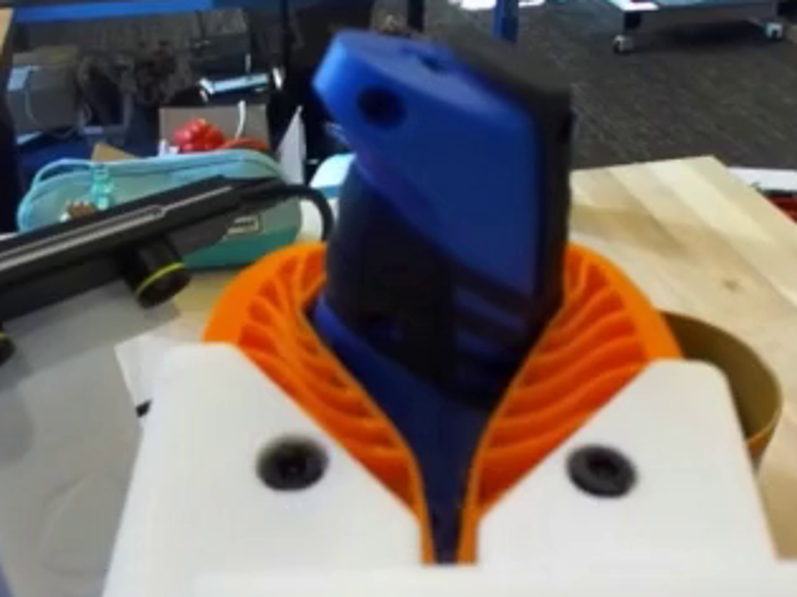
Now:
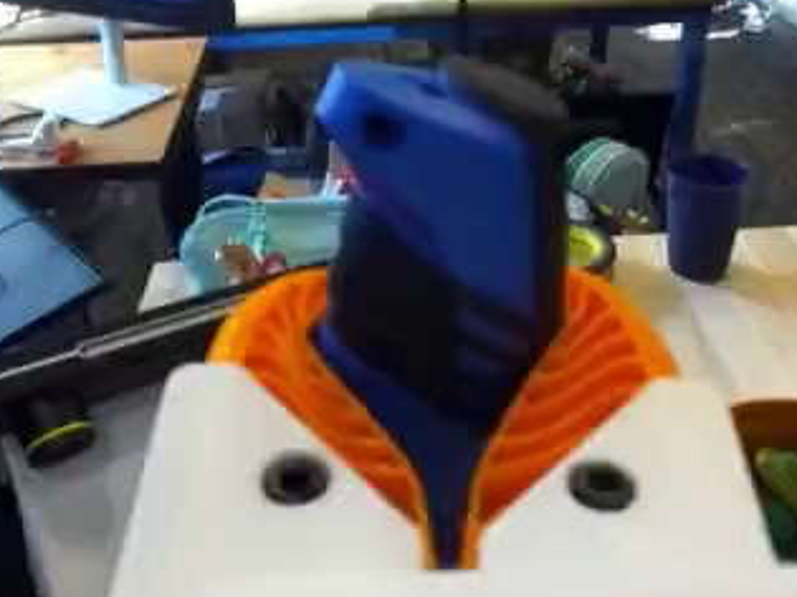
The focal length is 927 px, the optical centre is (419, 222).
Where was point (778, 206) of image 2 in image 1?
[592, 158]
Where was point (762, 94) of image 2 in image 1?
[570, 59]
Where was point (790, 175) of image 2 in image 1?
[599, 133]
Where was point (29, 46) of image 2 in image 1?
out of view
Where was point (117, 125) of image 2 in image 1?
out of view
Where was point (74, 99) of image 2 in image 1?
out of view
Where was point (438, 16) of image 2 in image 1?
out of view
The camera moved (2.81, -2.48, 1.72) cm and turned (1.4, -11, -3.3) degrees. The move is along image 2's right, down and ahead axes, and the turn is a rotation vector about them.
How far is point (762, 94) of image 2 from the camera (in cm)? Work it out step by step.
In image 1: (570, 59)
Lens distortion: small
With the camera's turn undone = (570, 59) rotated by (-1.4, 11, 3.3) degrees = (769, 89)
Shift in x = 769 − 762 = 7 px, too small to triangulate
Depth ≈ 371.1 cm
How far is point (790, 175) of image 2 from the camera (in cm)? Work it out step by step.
In image 1: (599, 133)
Lens distortion: small
With the camera's turn undone = (599, 133) rotated by (-1.4, 11, 3.3) degrees = (797, 168)
Shift in x = 797 − 790 = 7 px, too small to triangulate
Depth ≈ 305.5 cm
